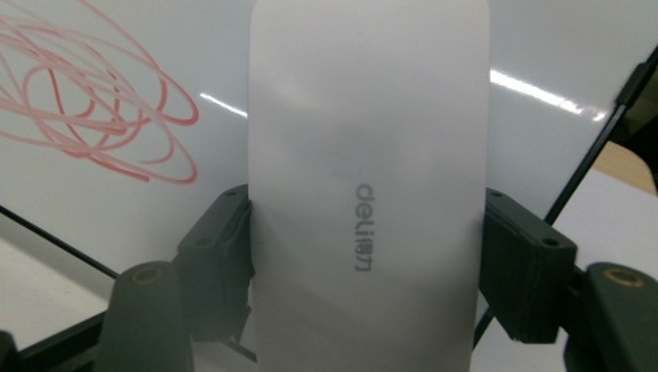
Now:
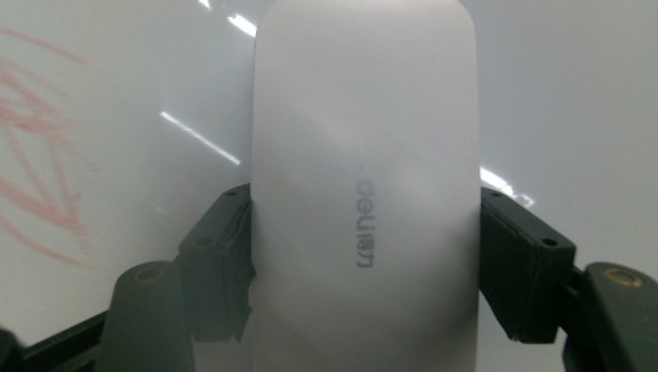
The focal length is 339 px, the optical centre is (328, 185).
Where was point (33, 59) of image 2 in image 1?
out of view
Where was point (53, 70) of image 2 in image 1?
out of view
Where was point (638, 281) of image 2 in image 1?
on the gripper
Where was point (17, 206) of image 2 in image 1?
out of view
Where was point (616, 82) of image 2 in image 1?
out of view
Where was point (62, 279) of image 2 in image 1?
[33, 159]
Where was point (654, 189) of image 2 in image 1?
out of view
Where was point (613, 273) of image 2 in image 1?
on the gripper
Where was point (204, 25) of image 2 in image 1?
out of view
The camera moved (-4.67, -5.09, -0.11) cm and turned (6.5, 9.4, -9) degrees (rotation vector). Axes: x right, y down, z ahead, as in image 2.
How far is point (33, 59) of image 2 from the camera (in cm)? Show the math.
In image 1: out of view, so can't triangulate
Depth ≈ 12.2 cm
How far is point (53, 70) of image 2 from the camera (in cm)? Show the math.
In image 1: out of view, so can't triangulate
Depth ≈ 12.2 cm
